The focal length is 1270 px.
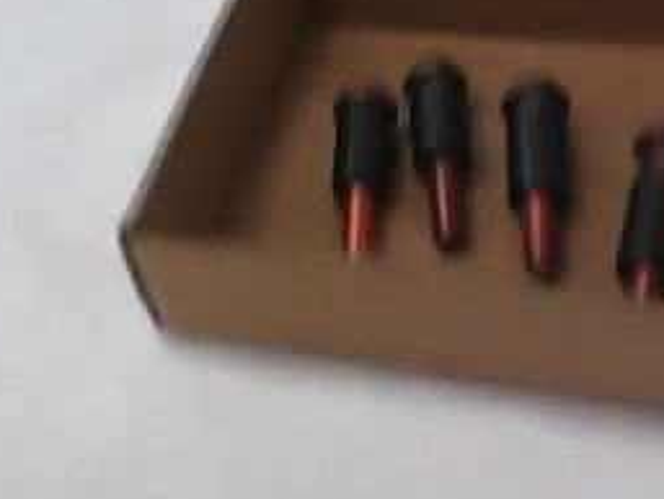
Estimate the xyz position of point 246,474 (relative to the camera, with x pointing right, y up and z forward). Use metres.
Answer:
(-0.023, -0.060, 0.338)

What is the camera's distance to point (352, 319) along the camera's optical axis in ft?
1.145

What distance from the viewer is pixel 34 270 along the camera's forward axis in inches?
15.44

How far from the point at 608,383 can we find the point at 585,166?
0.083 m

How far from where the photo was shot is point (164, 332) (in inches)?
14.62

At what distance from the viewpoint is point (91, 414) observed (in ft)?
1.163

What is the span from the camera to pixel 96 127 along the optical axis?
0.432 meters

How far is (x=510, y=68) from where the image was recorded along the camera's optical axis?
430 millimetres

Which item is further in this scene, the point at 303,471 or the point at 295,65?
the point at 295,65

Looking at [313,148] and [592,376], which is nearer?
[592,376]

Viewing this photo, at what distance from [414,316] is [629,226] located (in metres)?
0.071

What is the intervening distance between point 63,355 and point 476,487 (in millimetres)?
126

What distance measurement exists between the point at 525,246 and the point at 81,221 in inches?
5.49

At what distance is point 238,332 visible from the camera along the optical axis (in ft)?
1.195

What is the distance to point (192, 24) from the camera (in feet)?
1.520

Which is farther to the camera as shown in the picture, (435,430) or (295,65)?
(295,65)

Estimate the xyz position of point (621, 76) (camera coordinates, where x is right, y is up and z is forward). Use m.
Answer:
(0.091, 0.055, 0.421)

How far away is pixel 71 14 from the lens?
1.555 ft

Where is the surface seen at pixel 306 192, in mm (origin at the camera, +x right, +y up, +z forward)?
(-8, 18, 402)

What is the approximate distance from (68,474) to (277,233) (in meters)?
0.100

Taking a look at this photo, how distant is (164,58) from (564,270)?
6.56 inches
